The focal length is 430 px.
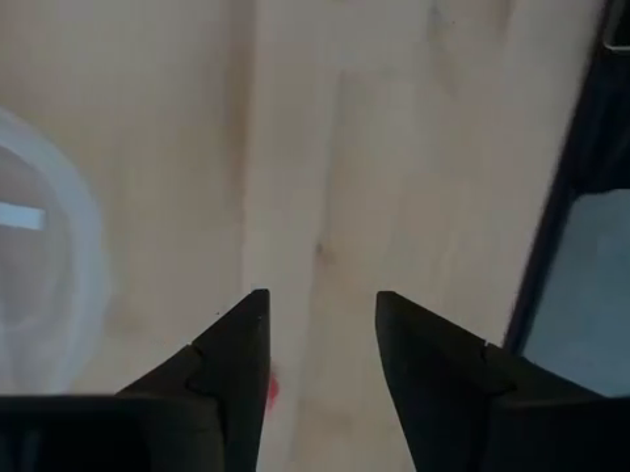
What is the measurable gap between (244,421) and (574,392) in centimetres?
5.1

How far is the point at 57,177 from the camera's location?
0.218m

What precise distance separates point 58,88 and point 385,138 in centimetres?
17.6

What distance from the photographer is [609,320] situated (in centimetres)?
34.0

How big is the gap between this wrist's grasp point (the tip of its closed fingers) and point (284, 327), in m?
0.176

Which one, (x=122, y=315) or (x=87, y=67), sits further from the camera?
(x=122, y=315)

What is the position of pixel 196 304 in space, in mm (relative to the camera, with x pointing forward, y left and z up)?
(261, 74, -43)

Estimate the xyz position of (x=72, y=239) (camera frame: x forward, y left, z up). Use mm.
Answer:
(231, 137, -2)

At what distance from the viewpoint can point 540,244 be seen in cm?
30.0

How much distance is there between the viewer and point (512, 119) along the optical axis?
264 mm

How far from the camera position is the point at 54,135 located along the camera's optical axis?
21.1 centimetres

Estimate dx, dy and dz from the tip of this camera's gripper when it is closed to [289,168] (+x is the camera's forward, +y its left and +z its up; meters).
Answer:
(0.134, 0.017, 0.059)

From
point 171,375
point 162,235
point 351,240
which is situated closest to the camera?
point 171,375

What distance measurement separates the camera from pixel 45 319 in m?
0.243

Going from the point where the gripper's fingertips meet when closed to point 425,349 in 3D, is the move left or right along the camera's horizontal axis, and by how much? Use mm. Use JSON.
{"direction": "right", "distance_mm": 18}

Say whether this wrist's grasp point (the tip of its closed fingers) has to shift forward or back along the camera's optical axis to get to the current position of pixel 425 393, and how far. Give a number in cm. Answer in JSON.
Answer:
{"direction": "back", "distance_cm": 3.1}

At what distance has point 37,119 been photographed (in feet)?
0.678

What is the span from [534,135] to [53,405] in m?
0.294

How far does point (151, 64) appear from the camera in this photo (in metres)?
0.210

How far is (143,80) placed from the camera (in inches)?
8.34

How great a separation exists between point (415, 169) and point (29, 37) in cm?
21.6

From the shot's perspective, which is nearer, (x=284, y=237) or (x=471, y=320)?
(x=284, y=237)

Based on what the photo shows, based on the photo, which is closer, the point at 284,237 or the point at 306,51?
the point at 306,51

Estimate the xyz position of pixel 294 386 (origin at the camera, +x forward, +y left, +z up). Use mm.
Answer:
(298, 15, -106)

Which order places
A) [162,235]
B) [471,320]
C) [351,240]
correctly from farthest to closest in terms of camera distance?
[471,320] > [351,240] > [162,235]

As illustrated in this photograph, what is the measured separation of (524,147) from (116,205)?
9.71 inches
